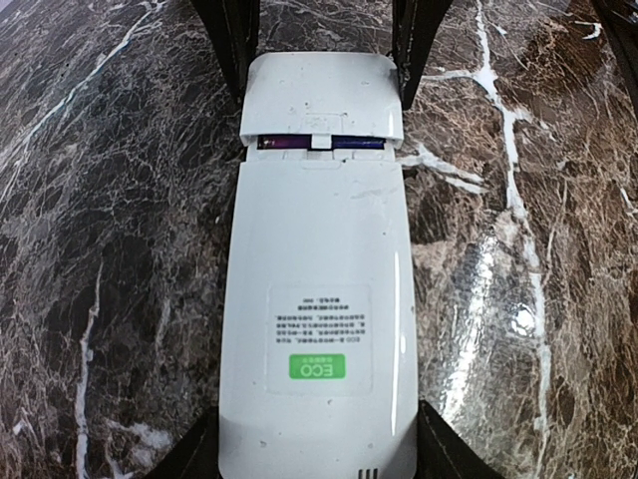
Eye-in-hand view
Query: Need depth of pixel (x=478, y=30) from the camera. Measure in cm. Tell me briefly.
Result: About 16.0 centimetres from the camera.
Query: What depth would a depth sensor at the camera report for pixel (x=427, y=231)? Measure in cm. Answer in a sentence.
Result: I'd say 11.8 centimetres.
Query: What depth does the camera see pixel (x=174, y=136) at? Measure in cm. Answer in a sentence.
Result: I'd estimate 13.9 centimetres.
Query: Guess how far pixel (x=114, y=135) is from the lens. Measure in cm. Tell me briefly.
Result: Maybe 14.3 centimetres.
